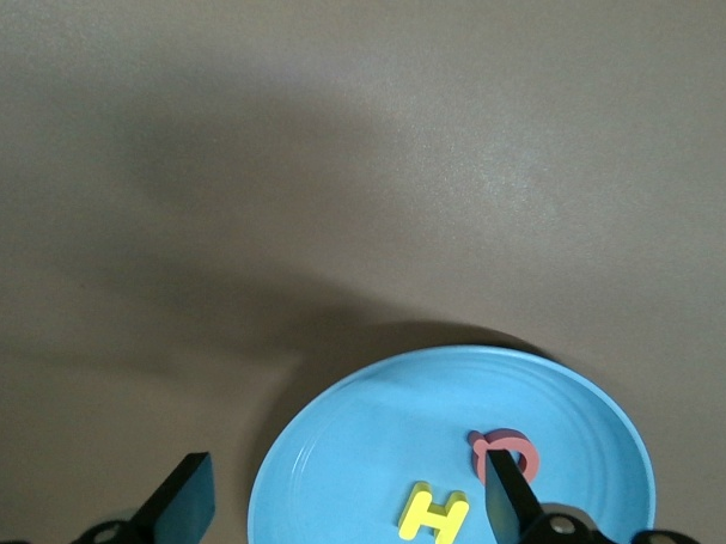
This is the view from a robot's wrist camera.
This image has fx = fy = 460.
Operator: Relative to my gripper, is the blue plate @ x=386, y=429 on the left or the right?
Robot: right
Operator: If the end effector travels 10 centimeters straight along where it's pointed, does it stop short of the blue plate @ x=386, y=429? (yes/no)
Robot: no
